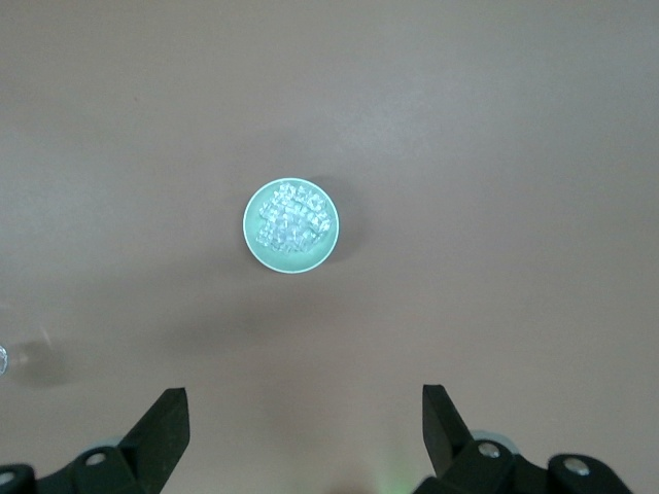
Looking down the gripper's axis, how far ahead of the tips is the pale green bowl at (291, 262), in centimetres? Round it.

43 centimetres.

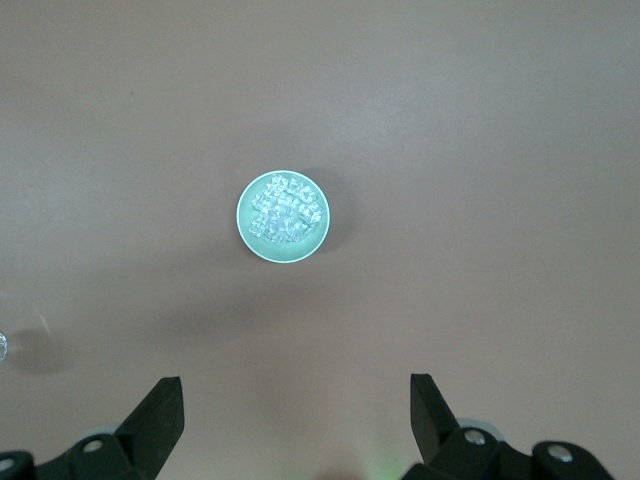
Looking down the gripper's axis, how far ahead of the tips is the pale green bowl at (287, 252), in centimetres? Round it.

42 centimetres.

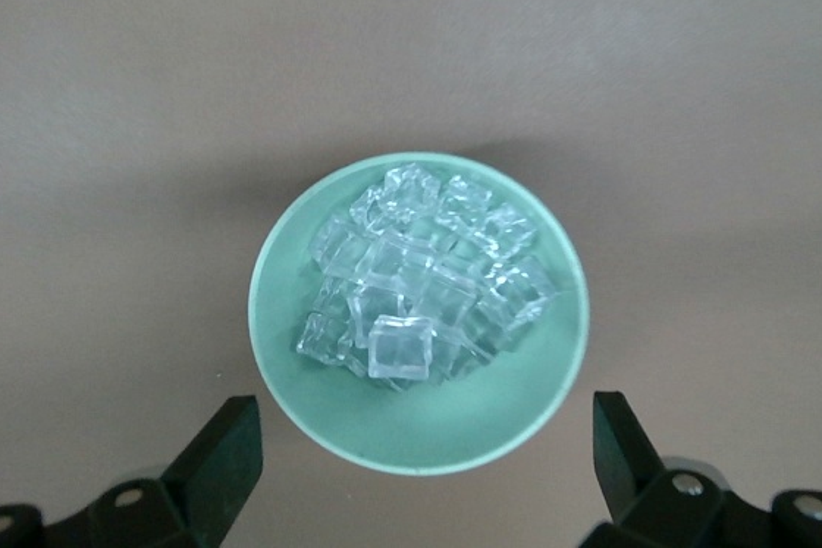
Looking down the gripper's axis, how far ahead of the tips is the pale green bowl at (452, 426), in centimetres? Round it.

8 centimetres.

